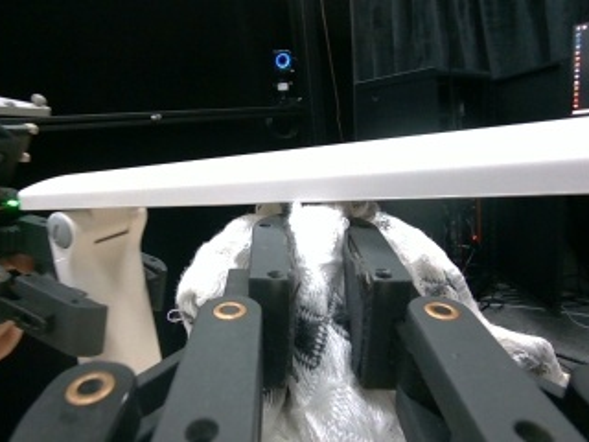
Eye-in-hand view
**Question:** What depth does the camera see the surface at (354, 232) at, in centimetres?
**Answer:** 10.0 centimetres

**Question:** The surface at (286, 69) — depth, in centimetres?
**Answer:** 167.3 centimetres

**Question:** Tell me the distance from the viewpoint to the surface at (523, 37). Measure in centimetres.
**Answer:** 201.3 centimetres

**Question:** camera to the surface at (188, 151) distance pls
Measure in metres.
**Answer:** 1.409 metres

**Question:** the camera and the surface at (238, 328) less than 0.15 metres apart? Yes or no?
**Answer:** yes

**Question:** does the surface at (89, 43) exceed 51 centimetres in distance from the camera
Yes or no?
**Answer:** yes

